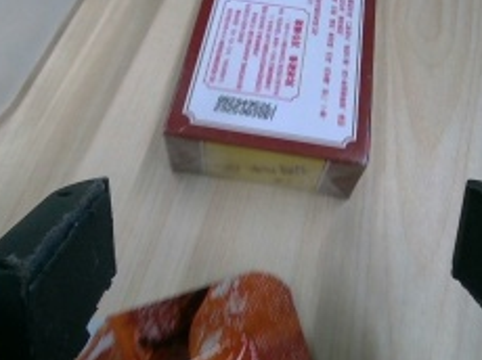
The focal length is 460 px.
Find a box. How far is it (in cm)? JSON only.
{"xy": [277, 45], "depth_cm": 14.3}
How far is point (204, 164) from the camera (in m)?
0.141
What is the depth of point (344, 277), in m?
0.135
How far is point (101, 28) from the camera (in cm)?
17.6
